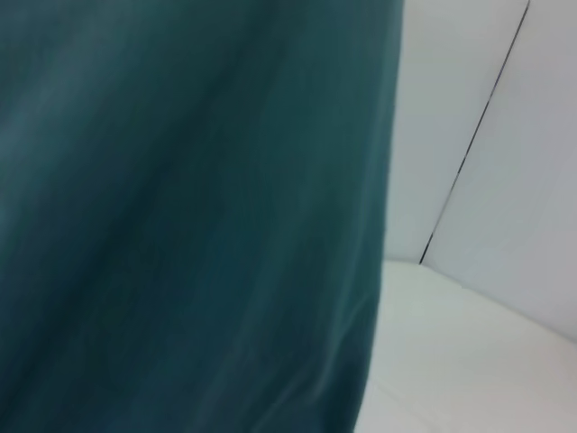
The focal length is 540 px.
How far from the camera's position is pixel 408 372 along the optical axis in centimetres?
57.2

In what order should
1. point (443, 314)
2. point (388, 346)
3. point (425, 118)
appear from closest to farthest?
point (388, 346) < point (443, 314) < point (425, 118)

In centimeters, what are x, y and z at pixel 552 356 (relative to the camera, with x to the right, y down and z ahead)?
(40.0, 21.4, 85.3)

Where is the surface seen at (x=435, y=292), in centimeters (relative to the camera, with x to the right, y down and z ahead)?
(26.0, 13.5, 100.3)

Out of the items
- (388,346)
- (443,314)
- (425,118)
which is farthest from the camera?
(425,118)

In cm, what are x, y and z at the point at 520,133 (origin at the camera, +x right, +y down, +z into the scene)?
(44.4, -16.6, 107.7)

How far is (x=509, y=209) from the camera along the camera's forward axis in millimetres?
1063

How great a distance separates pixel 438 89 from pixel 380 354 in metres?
0.619

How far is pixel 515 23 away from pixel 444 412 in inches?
34.80

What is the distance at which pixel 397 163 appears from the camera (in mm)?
1033

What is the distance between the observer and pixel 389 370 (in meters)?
0.554

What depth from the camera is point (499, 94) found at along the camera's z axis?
3.692 ft

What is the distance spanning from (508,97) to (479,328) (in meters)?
0.508

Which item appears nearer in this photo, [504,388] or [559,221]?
[504,388]

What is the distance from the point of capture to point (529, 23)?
1.107m

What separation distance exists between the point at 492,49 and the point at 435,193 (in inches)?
11.96

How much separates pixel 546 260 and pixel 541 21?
476mm

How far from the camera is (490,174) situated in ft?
3.620

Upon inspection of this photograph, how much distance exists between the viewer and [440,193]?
3.744 feet

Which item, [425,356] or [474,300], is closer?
[425,356]

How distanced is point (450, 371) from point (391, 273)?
15.99 inches

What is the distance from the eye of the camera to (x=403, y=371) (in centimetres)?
56.8
